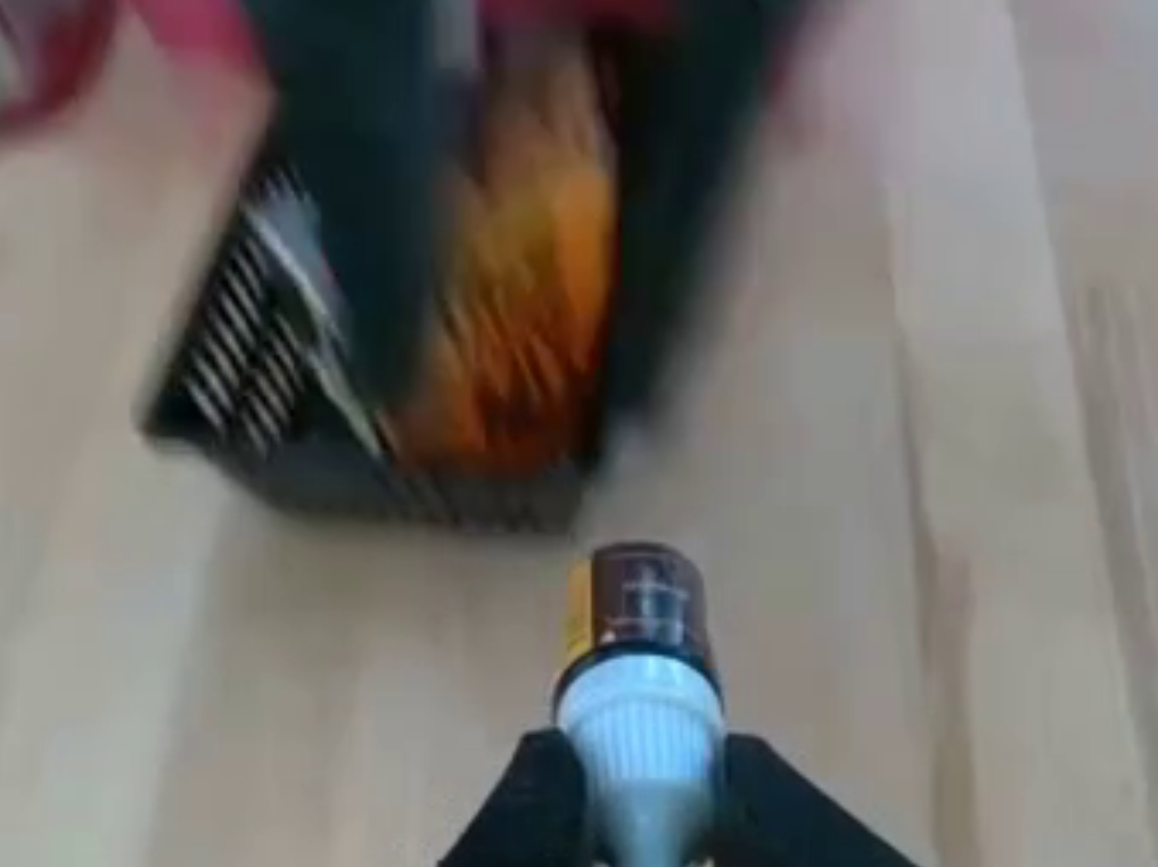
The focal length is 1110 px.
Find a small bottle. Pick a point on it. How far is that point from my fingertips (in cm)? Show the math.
Where the fingertips would meet: pixel (651, 777), depth ≈ 11.0 cm
Small bottle: pixel (633, 691), depth ≈ 10.8 cm
Forward = object depth - fingertip depth = 10.8 - 11.0 = -0.2 cm
Right of the fingertips ≈ -0.2 cm
Down from the fingertips ≈ -0.9 cm
Straight-line distance = √(forward² + right² + down²) = √((-0.2)² + (-0.2)² + (-0.9)²) = 0.9 cm
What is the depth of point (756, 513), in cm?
29.1
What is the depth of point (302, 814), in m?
0.265
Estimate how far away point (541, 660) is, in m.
0.277
